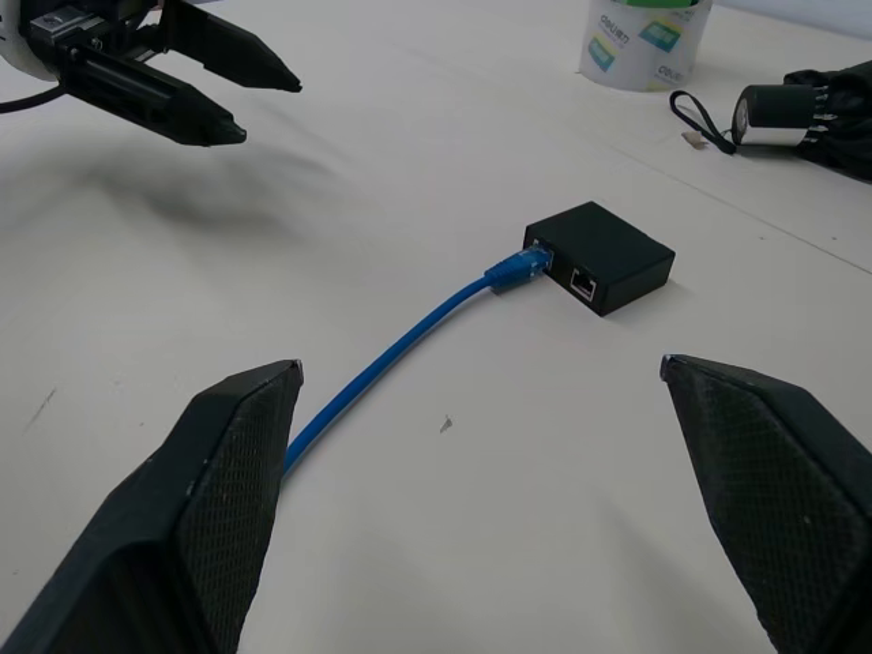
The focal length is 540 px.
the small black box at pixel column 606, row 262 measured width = 2.4 inches
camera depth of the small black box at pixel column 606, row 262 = 9.5 inches
